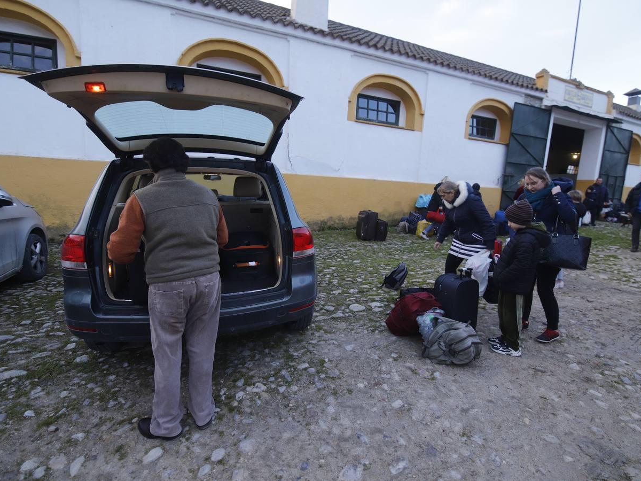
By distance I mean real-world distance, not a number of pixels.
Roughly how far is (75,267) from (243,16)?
869cm

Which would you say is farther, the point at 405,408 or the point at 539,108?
the point at 539,108

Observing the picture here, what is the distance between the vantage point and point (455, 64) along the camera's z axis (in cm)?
1163

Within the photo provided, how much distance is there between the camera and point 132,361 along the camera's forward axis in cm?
288

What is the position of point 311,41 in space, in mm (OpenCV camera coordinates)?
(-273, -5551, 9552)

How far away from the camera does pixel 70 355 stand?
297cm

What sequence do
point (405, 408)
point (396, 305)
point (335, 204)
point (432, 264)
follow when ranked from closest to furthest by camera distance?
point (405, 408), point (396, 305), point (432, 264), point (335, 204)

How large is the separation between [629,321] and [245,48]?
958 cm

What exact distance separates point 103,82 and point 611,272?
27.2 feet

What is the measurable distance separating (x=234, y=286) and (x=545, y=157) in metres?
15.3

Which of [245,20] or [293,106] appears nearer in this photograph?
[293,106]

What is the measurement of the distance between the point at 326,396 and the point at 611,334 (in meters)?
3.40

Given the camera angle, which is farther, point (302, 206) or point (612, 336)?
point (302, 206)

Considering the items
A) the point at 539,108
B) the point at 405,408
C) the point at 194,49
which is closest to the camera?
the point at 405,408

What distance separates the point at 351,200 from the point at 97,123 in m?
8.61

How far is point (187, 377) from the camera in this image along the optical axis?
2.75 m

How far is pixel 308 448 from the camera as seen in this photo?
2.05 m

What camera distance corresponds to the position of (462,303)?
3389 millimetres

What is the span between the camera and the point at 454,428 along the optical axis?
2.24 m

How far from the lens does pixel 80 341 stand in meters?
3.21

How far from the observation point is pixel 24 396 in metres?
2.43

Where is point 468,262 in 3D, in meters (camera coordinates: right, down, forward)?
(1.61, 0.24, 3.76)

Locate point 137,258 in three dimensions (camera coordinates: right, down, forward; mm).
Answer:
(-1393, 140, 2577)
